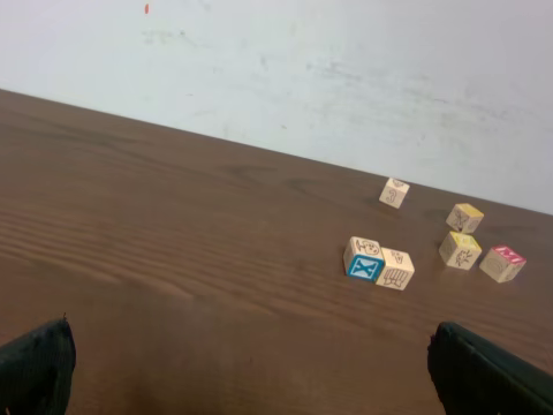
If you push the whitish block seen at (x=396, y=272) sideways from its right side, as seen from the camera, does it move toward the gripper or away from the gripper?
Answer: toward the gripper
With x growing to the right, is centre_x minus the small pale cube seen at (x=363, y=257)'s x greater than zero?
Answer: no
